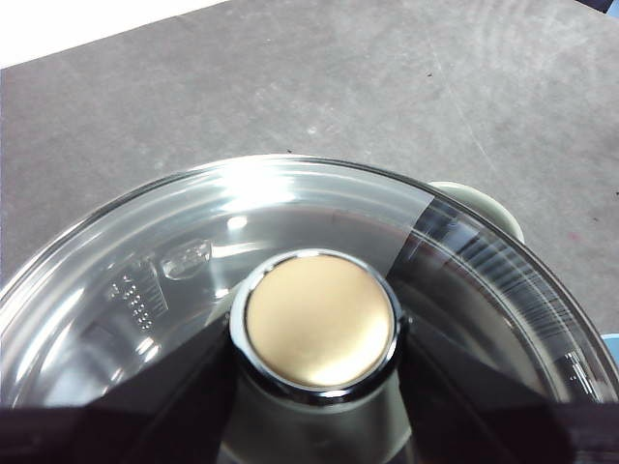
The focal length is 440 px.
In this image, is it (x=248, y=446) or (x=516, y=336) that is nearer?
(x=248, y=446)

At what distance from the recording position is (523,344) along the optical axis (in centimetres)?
18.9

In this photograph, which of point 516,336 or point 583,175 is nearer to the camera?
point 516,336

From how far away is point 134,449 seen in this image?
2.67 inches

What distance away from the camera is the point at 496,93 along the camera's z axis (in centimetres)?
52.4

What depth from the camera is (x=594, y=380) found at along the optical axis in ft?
0.542

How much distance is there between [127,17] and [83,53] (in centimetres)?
7.4

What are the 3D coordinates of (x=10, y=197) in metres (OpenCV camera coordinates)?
(-0.262, -0.030, 0.377)

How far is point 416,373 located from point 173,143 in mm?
386

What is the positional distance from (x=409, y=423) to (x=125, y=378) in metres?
0.122

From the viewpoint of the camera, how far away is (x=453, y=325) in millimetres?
210

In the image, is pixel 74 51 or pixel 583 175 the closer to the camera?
pixel 583 175

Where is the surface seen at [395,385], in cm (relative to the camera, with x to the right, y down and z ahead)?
(2.0, 4.0, 11.4)

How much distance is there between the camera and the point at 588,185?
437mm

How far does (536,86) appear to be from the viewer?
53.8cm

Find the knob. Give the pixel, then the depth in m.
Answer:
(321,324), 0.103 m

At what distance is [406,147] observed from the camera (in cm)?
45.4

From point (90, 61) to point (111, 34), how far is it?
0.061 metres
